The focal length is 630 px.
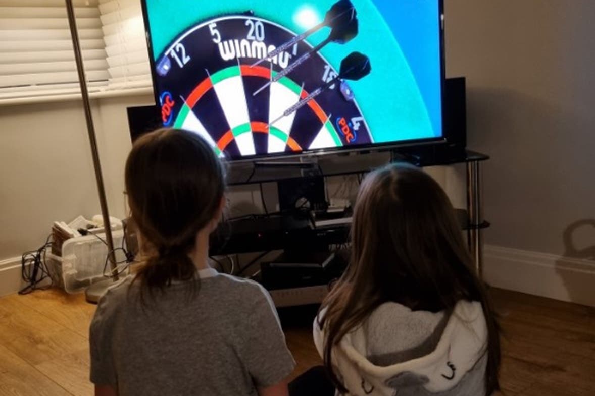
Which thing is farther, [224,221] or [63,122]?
[63,122]

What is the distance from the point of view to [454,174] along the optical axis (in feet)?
9.16

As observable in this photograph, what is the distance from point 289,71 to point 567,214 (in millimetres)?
1197

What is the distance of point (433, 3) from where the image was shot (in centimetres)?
224

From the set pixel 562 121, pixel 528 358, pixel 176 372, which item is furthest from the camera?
pixel 562 121

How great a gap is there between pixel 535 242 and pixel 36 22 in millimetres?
2598

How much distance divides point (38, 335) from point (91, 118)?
3.00 feet

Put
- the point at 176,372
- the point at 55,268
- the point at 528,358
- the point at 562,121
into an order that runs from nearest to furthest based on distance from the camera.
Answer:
the point at 176,372 < the point at 528,358 < the point at 562,121 < the point at 55,268

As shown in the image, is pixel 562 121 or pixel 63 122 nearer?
pixel 562 121

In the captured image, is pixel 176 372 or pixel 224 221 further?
pixel 224 221

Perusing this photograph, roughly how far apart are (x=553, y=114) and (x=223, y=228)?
4.40 ft

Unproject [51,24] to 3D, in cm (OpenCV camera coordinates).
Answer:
(-126, -89, 320)

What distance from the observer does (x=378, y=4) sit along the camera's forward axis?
2.24 metres

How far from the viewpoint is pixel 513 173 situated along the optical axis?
2549 mm

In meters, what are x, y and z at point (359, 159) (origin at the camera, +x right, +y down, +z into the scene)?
(0.26, -0.16, 2.60)

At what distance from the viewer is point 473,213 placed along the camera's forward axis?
7.77 feet

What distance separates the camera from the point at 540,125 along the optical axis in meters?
2.42

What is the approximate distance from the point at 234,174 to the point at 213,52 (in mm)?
472

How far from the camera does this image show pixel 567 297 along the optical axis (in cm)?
242

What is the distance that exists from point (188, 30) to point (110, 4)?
1197mm

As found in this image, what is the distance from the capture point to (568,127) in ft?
7.66

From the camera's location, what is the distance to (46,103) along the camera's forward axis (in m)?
3.25

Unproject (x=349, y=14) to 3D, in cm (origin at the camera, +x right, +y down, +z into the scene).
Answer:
(19, -66, 226)
